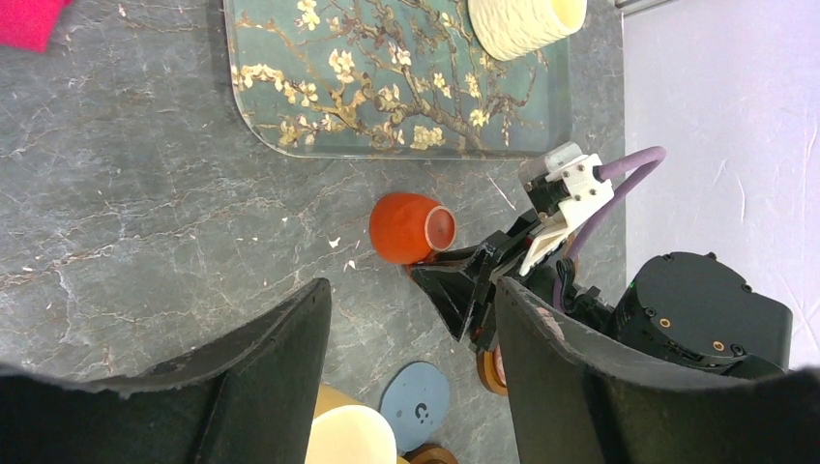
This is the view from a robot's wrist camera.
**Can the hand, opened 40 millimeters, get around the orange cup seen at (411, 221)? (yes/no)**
No

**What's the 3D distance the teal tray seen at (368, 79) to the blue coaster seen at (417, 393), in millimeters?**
The teal tray seen at (368, 79) and the blue coaster seen at (417, 393) sit about 292 millimeters from each other.

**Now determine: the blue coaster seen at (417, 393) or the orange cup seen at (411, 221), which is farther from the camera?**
As for the blue coaster seen at (417, 393) and the orange cup seen at (411, 221), the farther away is the blue coaster.

